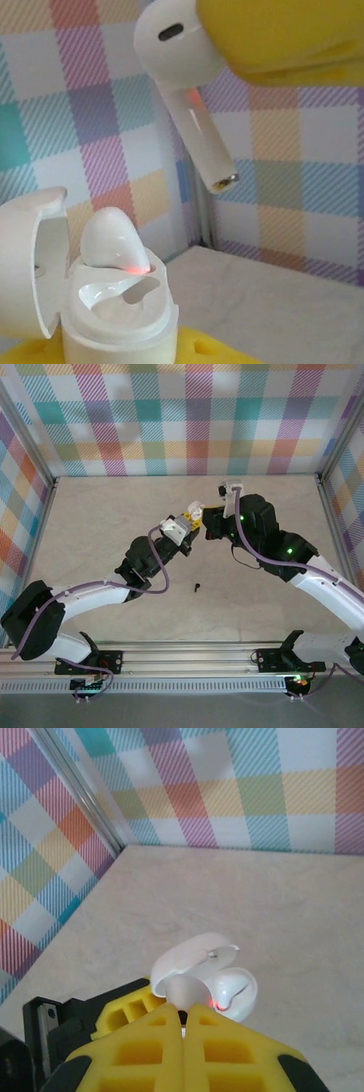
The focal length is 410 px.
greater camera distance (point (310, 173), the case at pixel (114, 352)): Point (310, 173).
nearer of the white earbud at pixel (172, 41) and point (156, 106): The white earbud at pixel (172, 41).
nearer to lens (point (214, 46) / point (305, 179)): Point (214, 46).
